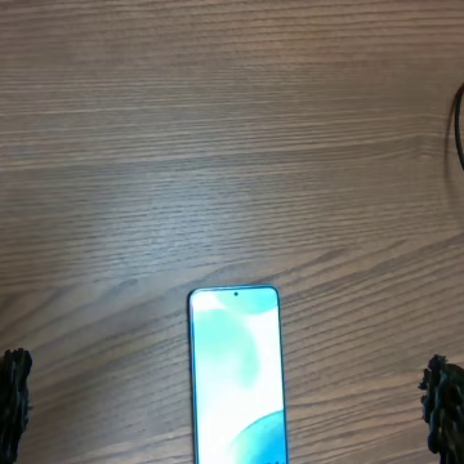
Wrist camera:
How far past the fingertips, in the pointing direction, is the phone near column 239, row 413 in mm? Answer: 162 mm along the approach axis.
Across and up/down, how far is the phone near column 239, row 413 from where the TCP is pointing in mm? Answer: 7 mm right and 199 mm down should do it.
